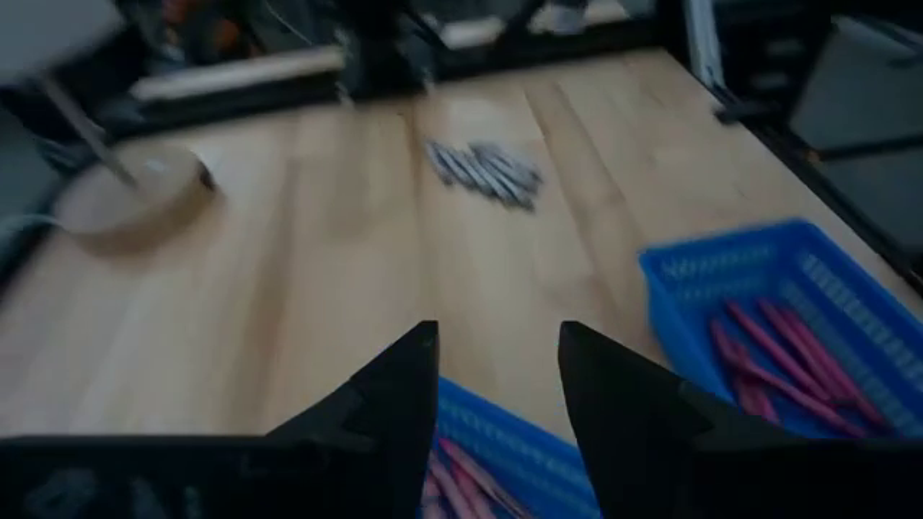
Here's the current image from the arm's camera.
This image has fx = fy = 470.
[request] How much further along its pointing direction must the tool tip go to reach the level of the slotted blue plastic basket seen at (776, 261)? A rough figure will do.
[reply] Around 0.19 m
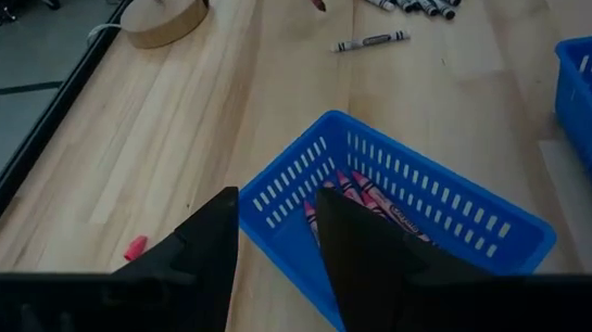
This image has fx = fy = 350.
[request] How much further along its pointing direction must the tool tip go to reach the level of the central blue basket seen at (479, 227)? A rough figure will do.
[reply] Around 0.09 m
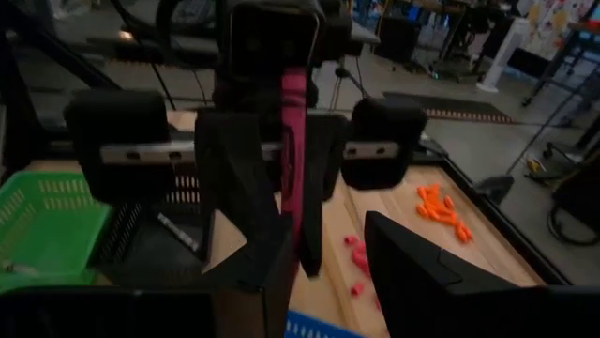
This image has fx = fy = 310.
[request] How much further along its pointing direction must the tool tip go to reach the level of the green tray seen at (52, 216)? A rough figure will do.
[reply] Around 0.24 m
